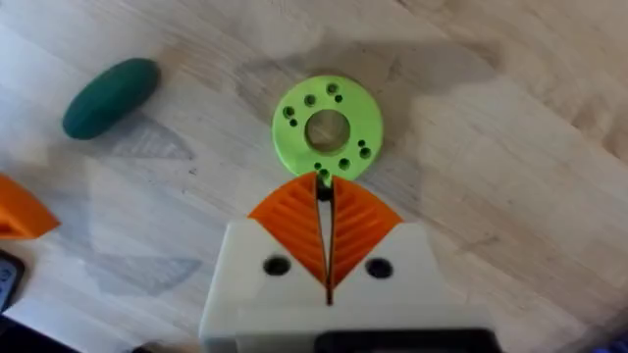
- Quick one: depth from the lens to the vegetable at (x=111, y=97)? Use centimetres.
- approximately 26.7 cm
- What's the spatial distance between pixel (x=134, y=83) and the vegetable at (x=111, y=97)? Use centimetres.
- approximately 2.0 cm
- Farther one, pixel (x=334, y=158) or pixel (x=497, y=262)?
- pixel (x=497, y=262)
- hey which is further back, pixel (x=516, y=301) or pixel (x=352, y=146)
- pixel (x=516, y=301)
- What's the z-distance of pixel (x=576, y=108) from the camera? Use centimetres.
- approximately 30.3 cm
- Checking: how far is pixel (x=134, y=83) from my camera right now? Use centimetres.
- approximately 27.2 cm
